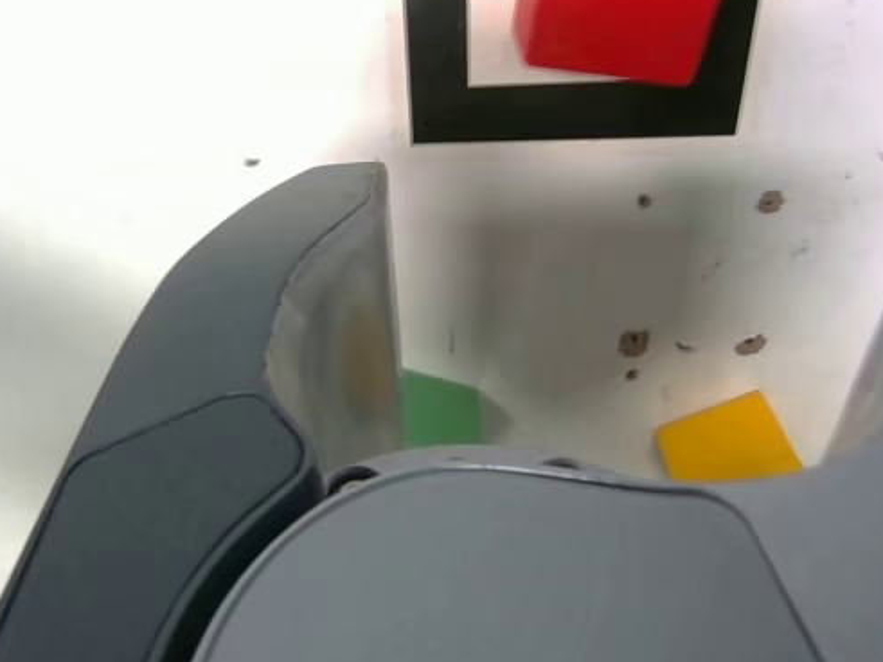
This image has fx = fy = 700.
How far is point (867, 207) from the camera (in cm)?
21.6
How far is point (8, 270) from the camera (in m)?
0.261
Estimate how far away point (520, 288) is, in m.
0.242
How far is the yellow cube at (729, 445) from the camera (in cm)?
23.9
